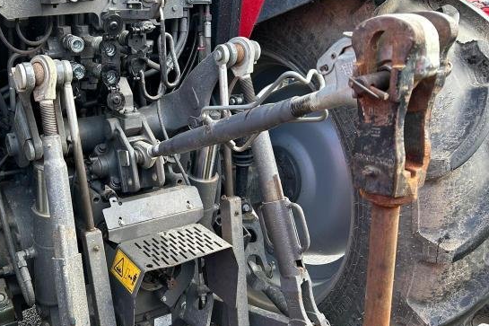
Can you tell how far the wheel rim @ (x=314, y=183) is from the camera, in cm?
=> 354.9 cm
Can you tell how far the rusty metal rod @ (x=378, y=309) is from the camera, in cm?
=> 210.0 cm
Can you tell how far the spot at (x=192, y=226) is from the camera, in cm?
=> 306.7 cm
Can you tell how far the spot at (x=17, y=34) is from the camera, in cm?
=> 320.4 cm
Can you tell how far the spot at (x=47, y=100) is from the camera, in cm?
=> 280.4 cm
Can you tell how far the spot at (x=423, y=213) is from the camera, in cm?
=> 290.5 cm
